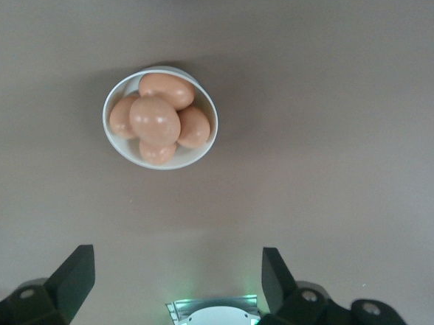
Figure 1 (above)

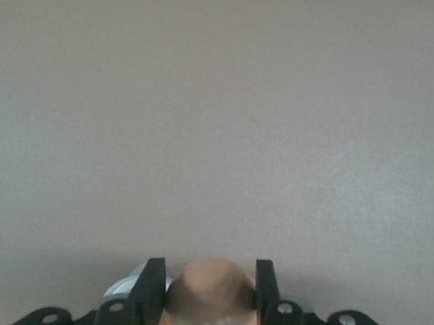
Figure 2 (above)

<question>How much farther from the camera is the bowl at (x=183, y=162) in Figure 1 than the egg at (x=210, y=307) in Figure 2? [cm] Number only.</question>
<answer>18.8</answer>
